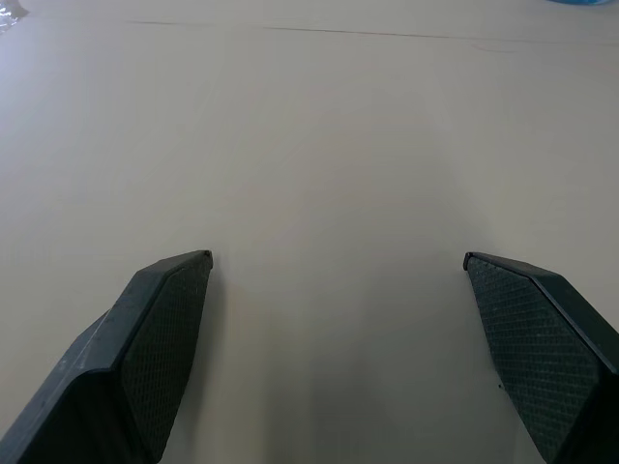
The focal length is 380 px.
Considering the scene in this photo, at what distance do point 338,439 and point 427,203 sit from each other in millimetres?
74

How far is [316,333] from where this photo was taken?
94 millimetres

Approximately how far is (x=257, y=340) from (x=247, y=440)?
2.2cm

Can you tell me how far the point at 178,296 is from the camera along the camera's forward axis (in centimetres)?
7.6

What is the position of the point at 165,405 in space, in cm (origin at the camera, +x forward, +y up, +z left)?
(6.8, -3.1, 2.6)

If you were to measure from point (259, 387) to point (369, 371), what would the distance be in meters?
0.025

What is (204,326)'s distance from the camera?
9.5 centimetres

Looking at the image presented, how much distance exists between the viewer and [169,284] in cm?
7.3

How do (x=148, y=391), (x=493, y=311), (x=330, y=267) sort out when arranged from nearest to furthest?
(x=148, y=391), (x=493, y=311), (x=330, y=267)

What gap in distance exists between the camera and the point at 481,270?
3.58 inches

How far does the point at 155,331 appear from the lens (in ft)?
0.215

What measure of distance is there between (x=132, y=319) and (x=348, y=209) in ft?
0.243

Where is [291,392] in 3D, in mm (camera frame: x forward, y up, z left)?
(86, -36, 4)

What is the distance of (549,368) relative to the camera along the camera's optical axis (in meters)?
0.065

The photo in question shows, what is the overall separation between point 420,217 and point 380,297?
0.032 metres

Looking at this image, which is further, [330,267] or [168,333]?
[330,267]

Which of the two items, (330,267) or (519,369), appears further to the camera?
(330,267)

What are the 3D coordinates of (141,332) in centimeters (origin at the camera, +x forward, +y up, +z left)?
(6.1, -1.6, 2.7)

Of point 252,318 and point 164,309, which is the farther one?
point 252,318

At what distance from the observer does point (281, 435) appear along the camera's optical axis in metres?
0.081

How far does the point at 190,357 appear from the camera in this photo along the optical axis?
0.252 feet

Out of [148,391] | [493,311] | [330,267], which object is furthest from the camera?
[330,267]
